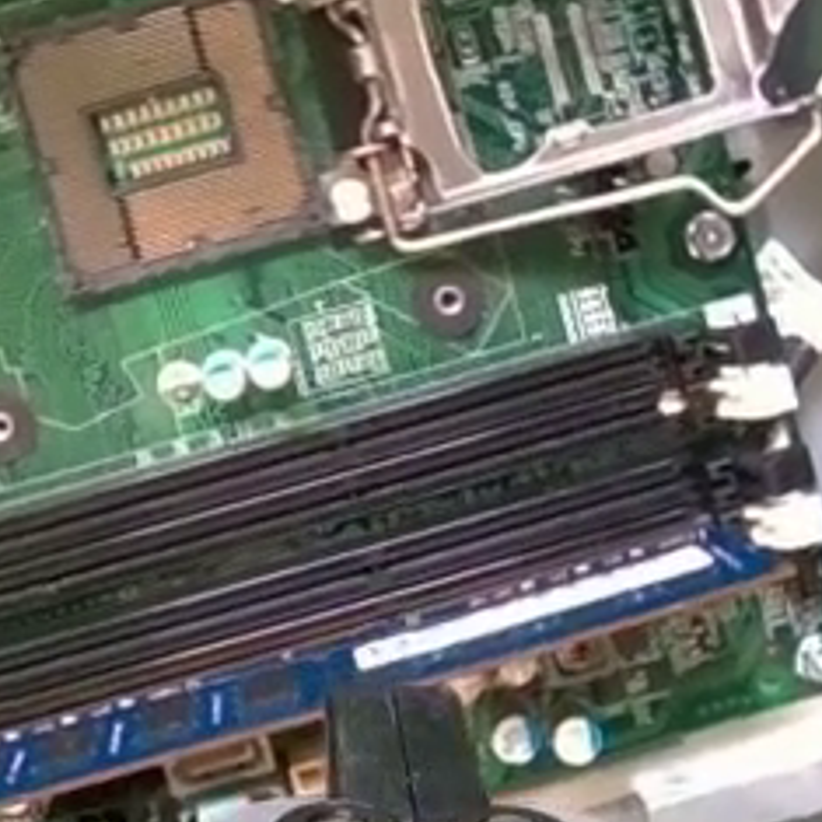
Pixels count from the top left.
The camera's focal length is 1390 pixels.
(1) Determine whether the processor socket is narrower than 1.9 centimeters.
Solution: no
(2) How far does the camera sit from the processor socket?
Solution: approx. 22.0 centimeters
